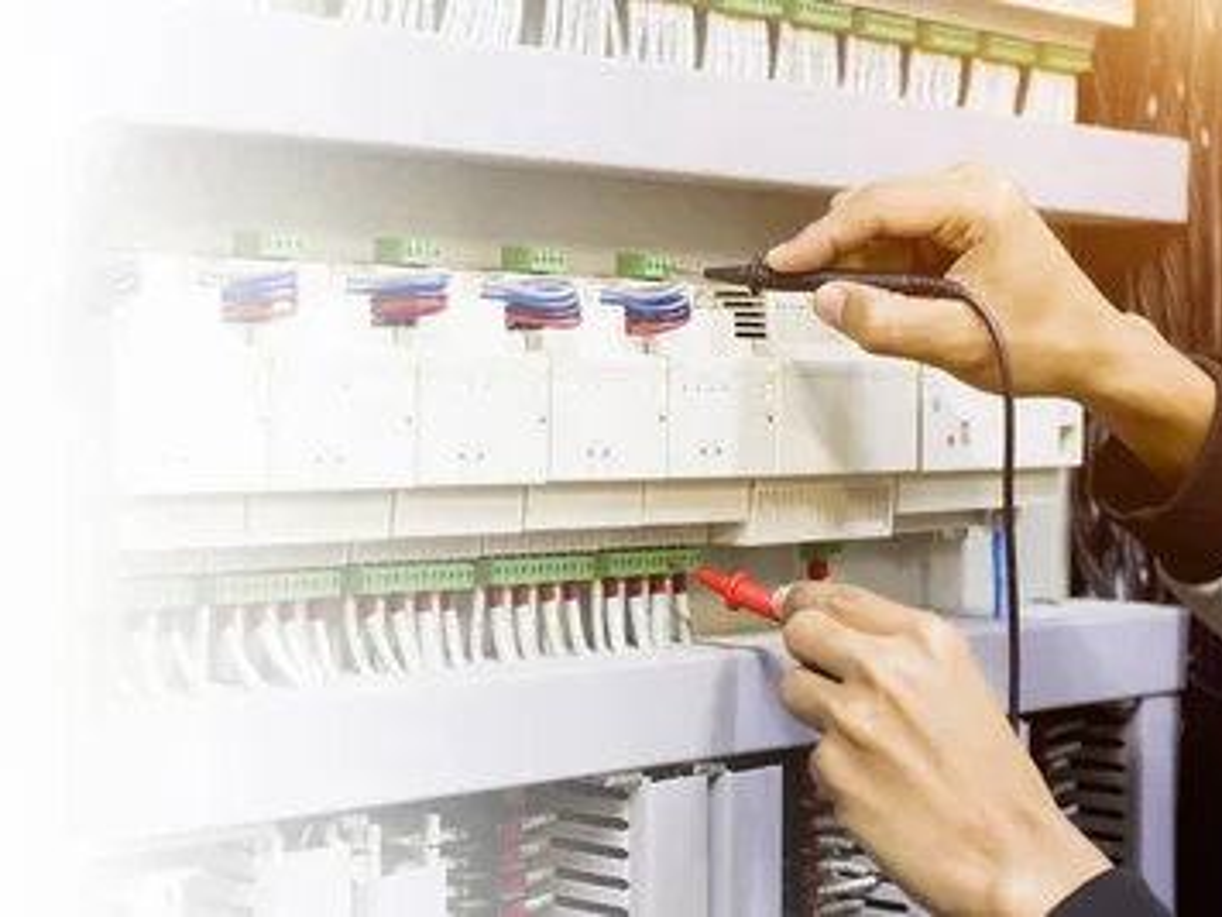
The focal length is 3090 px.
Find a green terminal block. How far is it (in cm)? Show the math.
Location: (276, 585)
Edge pixels: (211, 592), (341, 582)
Apparent size = sqrt((341 - 211)^2 + (592 - 582)^2) = 130 px
Physical size ≈ 5.5 cm
Distance = focal length * physical size / apparent size = 3090 * 5.5 / 130 = 130.7 cm
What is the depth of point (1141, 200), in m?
1.60
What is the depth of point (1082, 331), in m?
1.35
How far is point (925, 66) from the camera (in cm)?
154.0
